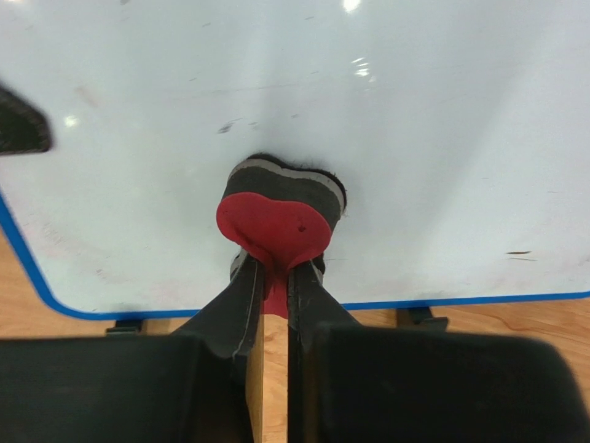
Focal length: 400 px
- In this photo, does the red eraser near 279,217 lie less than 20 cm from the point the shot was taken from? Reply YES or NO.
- YES
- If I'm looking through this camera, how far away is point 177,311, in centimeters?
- 19.1 cm
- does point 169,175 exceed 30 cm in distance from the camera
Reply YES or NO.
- NO
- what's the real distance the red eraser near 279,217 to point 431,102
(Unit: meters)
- 0.061 m
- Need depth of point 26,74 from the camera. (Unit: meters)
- 0.103 m
